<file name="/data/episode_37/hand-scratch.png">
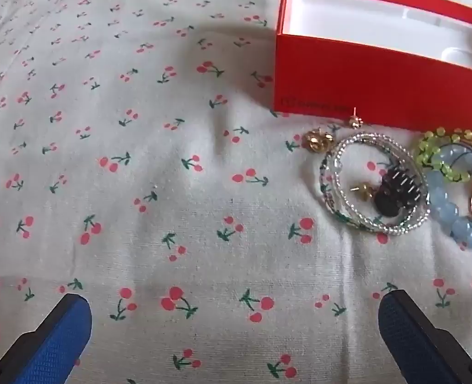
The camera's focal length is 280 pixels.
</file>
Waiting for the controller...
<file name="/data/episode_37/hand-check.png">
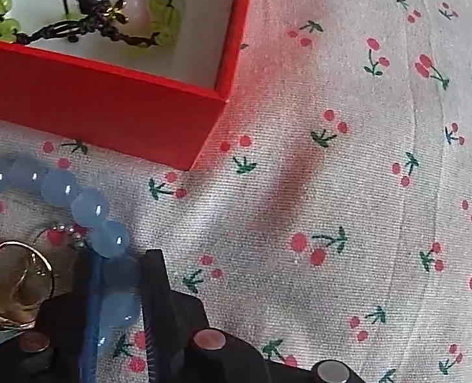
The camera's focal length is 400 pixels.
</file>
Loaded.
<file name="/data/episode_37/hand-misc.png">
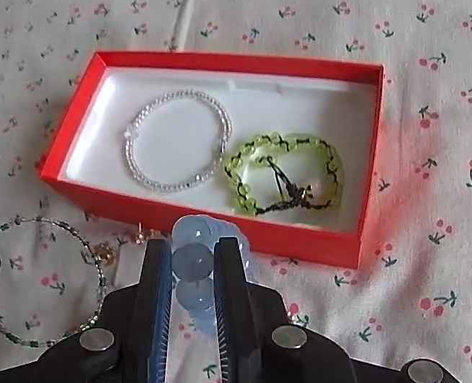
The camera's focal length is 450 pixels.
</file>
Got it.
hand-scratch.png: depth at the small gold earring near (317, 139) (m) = 0.19
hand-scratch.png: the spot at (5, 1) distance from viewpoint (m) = 0.39
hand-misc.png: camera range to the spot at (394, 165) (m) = 0.25
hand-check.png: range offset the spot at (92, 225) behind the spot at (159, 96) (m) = 0.04
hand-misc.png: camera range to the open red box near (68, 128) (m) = 0.26
